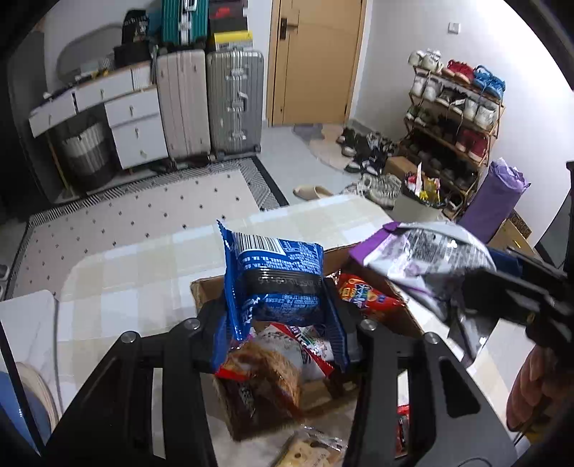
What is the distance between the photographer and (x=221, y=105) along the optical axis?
1199 millimetres

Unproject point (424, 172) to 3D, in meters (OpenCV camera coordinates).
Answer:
(1.105, -0.425, 1.439)

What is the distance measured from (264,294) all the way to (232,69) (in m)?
1.395

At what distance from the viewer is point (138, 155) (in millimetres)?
1170

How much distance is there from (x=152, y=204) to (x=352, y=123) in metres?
2.321

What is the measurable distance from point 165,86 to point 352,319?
4.617ft

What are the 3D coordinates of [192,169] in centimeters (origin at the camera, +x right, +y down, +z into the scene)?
(-63.3, -40.2, 142.9)

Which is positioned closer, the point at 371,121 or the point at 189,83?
the point at 189,83

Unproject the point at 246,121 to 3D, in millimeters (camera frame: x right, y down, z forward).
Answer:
(-243, -698, 1349)

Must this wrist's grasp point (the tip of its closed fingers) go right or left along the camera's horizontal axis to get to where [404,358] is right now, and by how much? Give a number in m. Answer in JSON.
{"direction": "right", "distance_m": 0.043}

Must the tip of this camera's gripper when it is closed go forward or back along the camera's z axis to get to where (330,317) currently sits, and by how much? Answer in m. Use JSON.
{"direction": "back", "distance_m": 0.039}

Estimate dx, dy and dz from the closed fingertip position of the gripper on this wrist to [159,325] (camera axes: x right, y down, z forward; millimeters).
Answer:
(-190, 117, 146)

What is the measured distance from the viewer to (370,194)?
1.259 m

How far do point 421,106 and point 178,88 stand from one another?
5.846 ft

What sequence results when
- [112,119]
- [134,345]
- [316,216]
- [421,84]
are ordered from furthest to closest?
[421,84] > [112,119] > [316,216] > [134,345]

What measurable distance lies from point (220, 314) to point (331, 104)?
259.0 centimetres

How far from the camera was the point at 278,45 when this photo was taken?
149.2cm

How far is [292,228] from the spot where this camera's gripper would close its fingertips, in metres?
0.321

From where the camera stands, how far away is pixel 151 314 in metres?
0.287

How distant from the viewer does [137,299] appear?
29.9 cm

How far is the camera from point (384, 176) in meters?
1.426

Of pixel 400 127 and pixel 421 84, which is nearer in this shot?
pixel 421 84

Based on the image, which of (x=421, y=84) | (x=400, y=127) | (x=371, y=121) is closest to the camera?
(x=421, y=84)

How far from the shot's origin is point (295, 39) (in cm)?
149.9

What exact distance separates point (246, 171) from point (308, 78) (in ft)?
4.225

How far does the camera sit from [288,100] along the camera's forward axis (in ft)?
6.367

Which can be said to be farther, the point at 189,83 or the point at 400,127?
the point at 400,127
